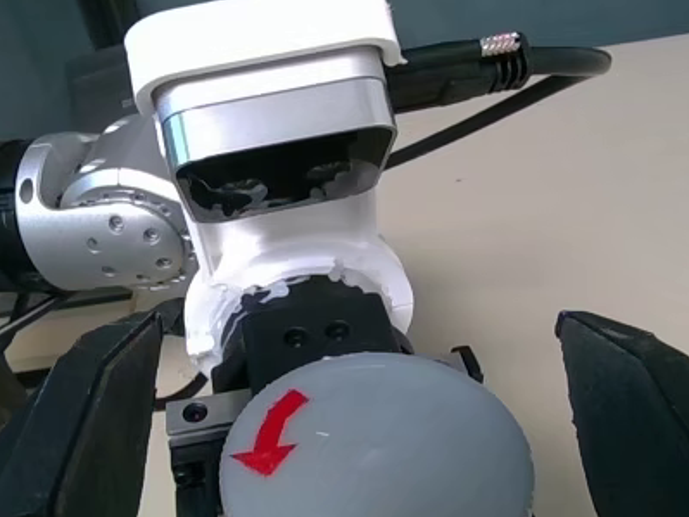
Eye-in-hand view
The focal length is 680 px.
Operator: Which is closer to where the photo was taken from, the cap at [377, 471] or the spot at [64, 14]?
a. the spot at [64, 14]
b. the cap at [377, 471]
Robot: b
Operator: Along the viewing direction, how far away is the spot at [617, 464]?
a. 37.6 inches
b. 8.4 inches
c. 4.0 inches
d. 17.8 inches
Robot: c
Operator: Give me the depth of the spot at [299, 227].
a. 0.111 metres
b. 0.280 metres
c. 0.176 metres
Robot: c
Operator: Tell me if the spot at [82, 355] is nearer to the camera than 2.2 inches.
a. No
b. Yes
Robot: a
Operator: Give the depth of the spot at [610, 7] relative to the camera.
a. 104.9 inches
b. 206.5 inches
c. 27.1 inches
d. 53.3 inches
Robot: d
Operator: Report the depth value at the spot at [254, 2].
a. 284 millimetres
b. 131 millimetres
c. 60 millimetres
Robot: b
